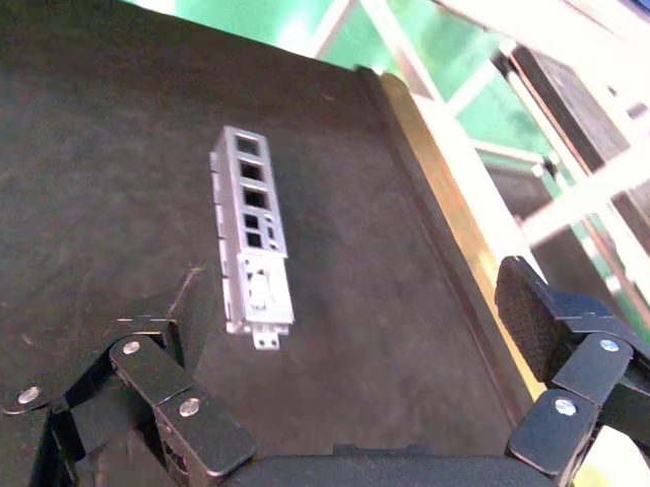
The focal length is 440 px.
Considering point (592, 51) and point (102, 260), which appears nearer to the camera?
point (102, 260)

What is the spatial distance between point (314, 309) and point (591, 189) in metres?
0.478

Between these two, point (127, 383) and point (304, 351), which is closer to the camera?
point (127, 383)

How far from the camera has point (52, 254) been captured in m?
0.205

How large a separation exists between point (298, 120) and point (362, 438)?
241 mm

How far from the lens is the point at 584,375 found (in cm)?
9.2

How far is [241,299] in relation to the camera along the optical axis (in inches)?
9.10

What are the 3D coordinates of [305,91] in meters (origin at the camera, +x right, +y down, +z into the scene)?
(-0.017, -0.131, 0.383)

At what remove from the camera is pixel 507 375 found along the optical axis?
12.49 inches

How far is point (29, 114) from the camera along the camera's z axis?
0.237 m

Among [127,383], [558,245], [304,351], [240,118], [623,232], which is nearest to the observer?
[127,383]

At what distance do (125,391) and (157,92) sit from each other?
0.242 m

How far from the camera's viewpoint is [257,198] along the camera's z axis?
10.40 inches

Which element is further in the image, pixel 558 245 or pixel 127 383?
pixel 558 245

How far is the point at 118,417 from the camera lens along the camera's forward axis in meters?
0.104

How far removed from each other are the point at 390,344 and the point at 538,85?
0.921 meters

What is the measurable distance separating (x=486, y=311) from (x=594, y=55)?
193 mm

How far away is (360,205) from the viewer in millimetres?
341

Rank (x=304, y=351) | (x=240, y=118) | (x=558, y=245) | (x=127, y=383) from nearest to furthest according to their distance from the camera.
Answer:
(x=127, y=383)
(x=304, y=351)
(x=240, y=118)
(x=558, y=245)

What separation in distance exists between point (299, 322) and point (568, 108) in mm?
902

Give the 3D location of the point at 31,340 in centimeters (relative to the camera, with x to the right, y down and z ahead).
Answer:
(-12.2, 4.0, 18.3)

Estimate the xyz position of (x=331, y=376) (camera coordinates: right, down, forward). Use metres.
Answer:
(0.004, 0.075, 0.248)

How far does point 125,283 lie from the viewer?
0.708 feet
